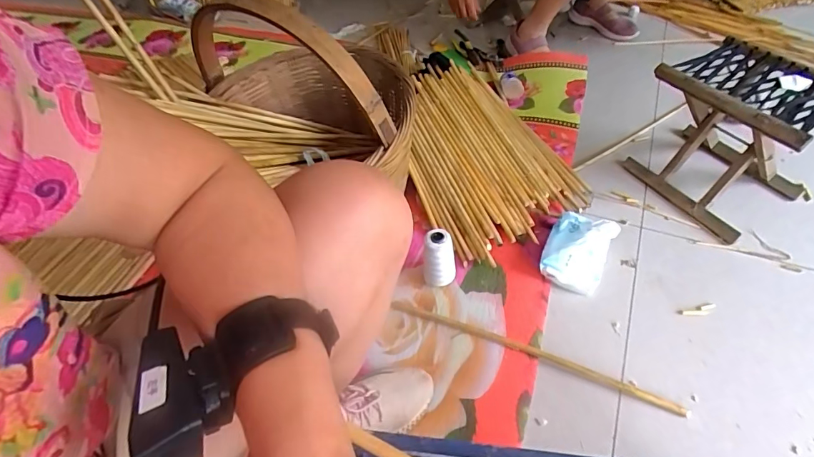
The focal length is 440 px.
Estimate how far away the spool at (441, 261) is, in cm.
76.1
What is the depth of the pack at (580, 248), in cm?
80.1
